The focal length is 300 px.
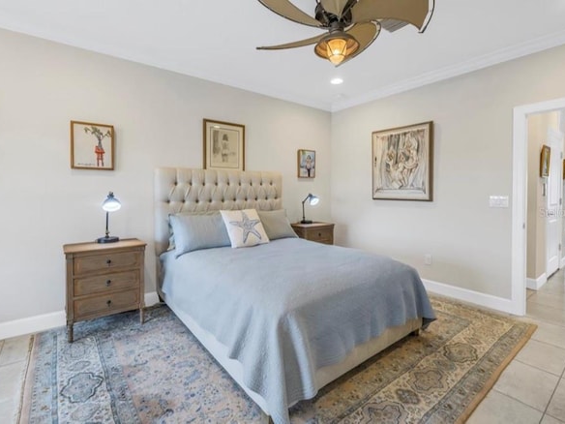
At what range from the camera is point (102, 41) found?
277 cm

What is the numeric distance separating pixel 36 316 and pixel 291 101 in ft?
12.6

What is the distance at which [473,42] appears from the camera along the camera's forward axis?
275 centimetres

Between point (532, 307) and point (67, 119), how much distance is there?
198 inches

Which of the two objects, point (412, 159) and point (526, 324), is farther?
point (412, 159)

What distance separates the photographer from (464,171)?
3.31 metres

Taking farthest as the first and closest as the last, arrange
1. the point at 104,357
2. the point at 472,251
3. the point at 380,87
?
the point at 380,87
the point at 472,251
the point at 104,357

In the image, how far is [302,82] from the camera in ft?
12.5

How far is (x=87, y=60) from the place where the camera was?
2.80 meters

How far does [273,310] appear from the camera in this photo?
1594 mm

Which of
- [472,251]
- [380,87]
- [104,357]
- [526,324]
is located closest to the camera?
[104,357]

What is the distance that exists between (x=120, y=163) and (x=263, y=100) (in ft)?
6.63

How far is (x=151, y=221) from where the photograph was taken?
126 inches

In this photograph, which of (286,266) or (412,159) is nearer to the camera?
(286,266)

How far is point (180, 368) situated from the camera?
6.92 ft

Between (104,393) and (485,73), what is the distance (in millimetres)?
4338

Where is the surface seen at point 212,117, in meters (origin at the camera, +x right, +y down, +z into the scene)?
(-0.85, -1.15, 3.59)

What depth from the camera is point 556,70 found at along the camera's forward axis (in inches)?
105

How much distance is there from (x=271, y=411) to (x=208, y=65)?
327 centimetres

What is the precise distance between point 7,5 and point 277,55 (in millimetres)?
2195

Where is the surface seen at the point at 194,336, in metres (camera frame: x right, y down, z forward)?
(-0.75, 1.07, 2.55)

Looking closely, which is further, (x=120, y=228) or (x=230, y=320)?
(x=120, y=228)

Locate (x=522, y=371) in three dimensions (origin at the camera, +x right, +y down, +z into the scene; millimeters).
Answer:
(1680, 1111, 2058)
